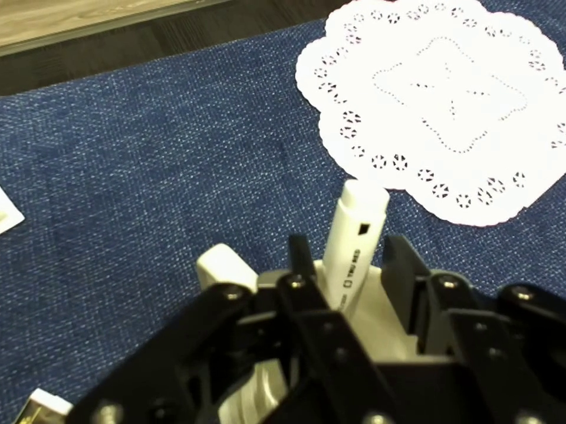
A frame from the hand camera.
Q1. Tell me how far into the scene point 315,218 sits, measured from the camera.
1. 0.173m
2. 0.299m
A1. 2

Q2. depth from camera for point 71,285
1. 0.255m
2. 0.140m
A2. 1

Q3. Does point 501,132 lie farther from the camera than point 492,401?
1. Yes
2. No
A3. 1

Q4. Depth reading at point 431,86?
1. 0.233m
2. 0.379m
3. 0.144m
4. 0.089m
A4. 2

